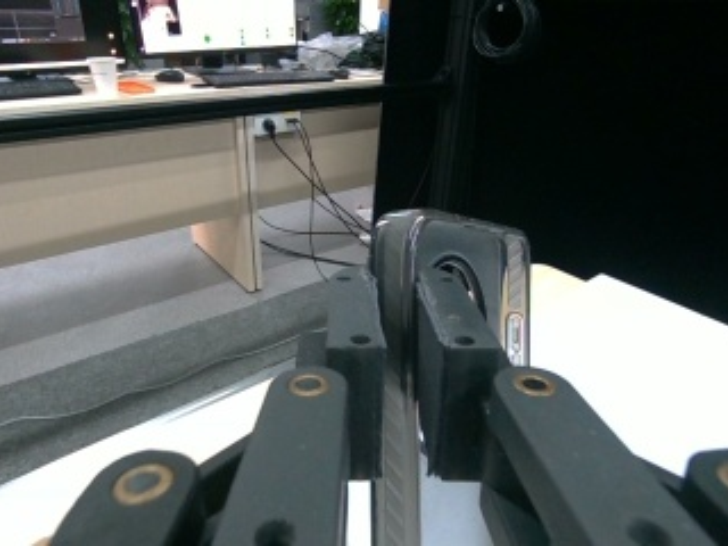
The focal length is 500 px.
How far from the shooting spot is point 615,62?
1.151 metres

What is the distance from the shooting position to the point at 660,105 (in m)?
1.103

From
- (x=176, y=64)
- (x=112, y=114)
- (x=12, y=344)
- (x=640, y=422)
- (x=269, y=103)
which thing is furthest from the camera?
(x=176, y=64)

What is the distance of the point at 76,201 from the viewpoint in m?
1.403

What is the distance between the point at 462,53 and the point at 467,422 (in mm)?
1470

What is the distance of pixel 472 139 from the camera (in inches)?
58.98

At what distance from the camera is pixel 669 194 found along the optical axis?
1.135m

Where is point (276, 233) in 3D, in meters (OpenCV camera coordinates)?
(-0.420, -0.191, 2.353)

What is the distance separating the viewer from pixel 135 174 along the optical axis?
146.9 centimetres

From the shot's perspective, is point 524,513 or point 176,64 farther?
point 176,64

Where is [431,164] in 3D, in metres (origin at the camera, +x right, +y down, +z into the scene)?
(0.213, -0.346, 1.587)

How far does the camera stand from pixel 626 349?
1.782 feet

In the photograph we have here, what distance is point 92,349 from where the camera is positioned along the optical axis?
1577 millimetres

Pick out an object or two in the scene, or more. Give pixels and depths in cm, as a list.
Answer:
- case [476,246]: 12.5 cm

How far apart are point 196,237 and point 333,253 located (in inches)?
24.73

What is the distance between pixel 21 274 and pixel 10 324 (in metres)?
0.385

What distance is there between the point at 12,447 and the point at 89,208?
0.676 meters

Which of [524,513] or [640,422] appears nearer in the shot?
[524,513]
